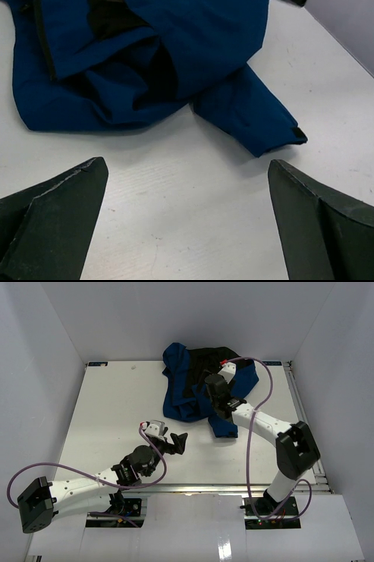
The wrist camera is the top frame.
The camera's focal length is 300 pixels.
> What's the approach distance from the fingertips to the jacket at (149, 30)? Measure in cm. Tell me briefly.
Around 22.4 centimetres forward.
> L/R offset to the jacket at (149, 30) from the tips? Measure in cm. Tell me briefly.
5.0 centimetres to the left, more or less.
